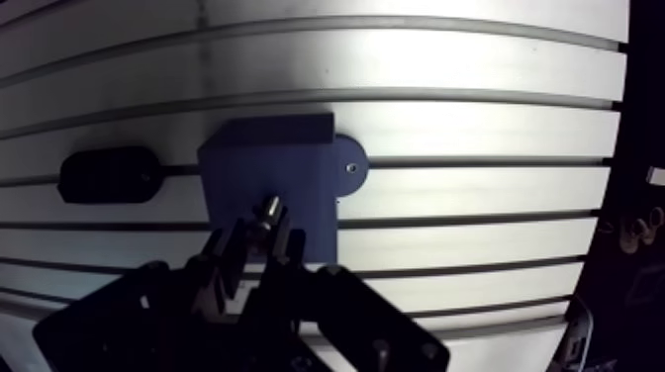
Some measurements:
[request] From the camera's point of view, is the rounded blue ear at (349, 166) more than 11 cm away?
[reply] yes
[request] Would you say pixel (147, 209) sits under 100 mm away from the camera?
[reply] no
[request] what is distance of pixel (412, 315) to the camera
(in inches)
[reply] 13.3 in
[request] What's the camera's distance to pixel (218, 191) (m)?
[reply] 0.208 m
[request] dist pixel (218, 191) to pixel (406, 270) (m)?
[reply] 0.183 m
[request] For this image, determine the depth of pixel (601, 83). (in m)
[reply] 0.235 m
